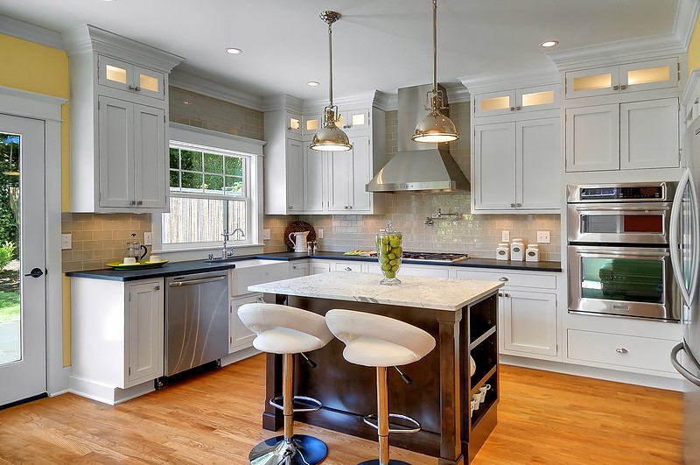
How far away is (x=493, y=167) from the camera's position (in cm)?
483

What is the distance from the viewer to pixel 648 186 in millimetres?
3875

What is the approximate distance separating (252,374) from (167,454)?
1509 mm

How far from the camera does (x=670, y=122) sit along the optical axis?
3.85 m

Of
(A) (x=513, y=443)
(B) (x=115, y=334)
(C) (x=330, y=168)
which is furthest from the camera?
(C) (x=330, y=168)

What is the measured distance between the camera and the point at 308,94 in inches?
220

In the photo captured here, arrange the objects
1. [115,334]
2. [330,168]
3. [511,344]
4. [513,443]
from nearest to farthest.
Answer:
[513,443]
[115,334]
[511,344]
[330,168]

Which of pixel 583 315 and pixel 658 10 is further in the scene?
pixel 583 315

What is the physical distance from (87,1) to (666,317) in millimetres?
4743

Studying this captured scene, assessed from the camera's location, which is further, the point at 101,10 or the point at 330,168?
the point at 330,168

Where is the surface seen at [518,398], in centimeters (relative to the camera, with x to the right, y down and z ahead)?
(128, 126, 371)

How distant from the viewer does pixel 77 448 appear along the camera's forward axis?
2.87 metres

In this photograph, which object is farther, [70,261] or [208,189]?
[208,189]

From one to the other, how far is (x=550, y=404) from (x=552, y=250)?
69.1 inches

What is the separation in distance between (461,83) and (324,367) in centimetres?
339

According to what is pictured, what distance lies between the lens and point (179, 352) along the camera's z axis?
13.0 feet

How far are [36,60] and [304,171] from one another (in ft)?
9.79

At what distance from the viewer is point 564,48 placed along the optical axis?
4.07 m

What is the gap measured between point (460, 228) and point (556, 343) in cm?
160

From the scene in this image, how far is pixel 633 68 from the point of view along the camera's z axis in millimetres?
3988

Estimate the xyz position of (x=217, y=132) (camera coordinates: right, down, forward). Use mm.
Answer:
(-1374, -1034, 5051)

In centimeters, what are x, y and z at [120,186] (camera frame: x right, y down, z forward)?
(-182, -37, 387)

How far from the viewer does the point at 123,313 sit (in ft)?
11.6
